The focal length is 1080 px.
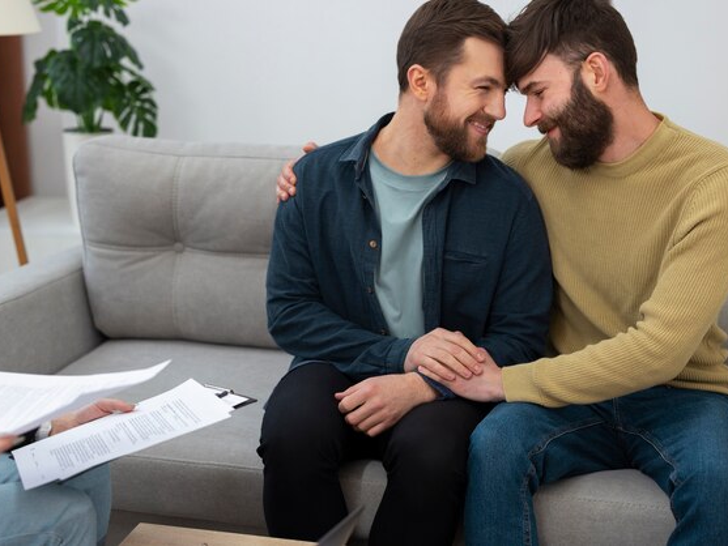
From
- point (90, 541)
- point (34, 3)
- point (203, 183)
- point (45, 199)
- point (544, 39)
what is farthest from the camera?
point (45, 199)

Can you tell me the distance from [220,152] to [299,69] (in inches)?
43.0

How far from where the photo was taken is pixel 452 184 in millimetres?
2027

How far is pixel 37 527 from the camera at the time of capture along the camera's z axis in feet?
4.94

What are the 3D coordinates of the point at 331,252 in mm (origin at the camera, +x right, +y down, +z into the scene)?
(-63, -39, 2079)

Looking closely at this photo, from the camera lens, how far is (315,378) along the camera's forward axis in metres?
1.97

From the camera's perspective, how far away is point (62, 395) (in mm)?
1416

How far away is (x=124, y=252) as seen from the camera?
251cm

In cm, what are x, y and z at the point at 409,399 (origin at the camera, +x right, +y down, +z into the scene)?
(8, 22, 189)

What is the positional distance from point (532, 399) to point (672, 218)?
390 mm

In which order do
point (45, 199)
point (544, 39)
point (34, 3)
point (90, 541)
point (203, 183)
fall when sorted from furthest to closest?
point (45, 199), point (34, 3), point (203, 183), point (544, 39), point (90, 541)

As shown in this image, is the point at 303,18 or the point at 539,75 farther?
the point at 303,18

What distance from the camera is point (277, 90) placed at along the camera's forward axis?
3.55m

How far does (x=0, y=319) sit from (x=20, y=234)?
1045mm

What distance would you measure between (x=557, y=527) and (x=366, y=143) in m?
0.79

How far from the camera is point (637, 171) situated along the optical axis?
1.92 meters

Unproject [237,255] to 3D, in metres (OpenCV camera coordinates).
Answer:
(-0.29, -0.04, 2.48)

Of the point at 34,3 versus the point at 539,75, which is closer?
the point at 539,75

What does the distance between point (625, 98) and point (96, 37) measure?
1.93 m

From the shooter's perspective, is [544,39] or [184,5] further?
[184,5]

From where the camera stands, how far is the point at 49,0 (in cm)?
377

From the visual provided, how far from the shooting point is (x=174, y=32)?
3.57m

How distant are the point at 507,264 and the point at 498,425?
0.34 metres
